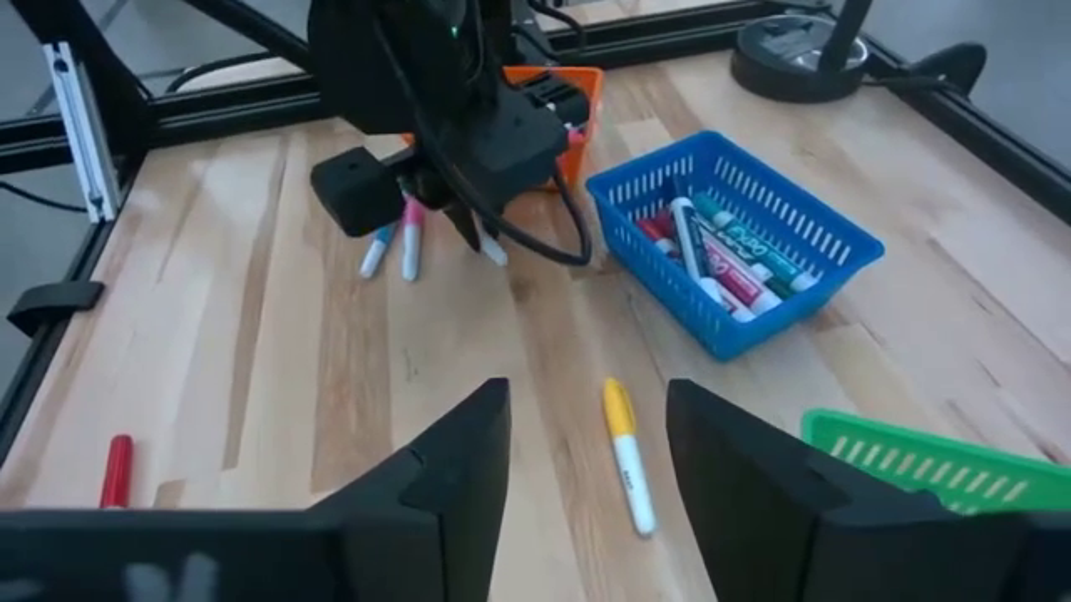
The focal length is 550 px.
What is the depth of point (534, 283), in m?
0.388
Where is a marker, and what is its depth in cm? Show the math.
Location: (614, 395)
Endpoints: (610, 378), (648, 535)
Size in pixels = √((648 - 610)² + (535 - 378)²) = 162 px
Physical size ≈ 8.9 cm
Depth = focal length × physical size / size in pixels = 550 × 8.9 / 162 = 30.2 cm
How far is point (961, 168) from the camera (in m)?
0.439
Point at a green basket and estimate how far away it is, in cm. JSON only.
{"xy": [983, 479], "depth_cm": 23.6}
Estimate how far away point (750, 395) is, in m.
0.318
